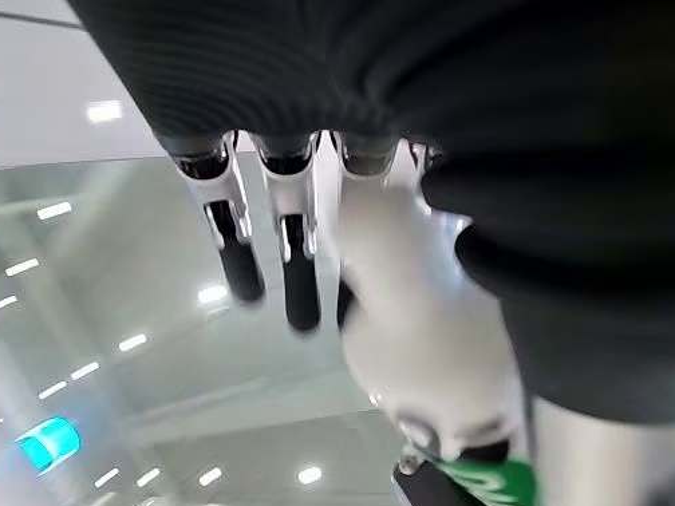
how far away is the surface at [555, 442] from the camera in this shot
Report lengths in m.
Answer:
0.079 meters
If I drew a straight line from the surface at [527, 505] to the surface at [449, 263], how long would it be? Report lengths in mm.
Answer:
99 millimeters
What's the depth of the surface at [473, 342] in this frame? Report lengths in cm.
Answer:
15.2 centimeters
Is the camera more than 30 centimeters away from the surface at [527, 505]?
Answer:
No
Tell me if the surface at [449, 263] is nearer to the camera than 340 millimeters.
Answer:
Yes
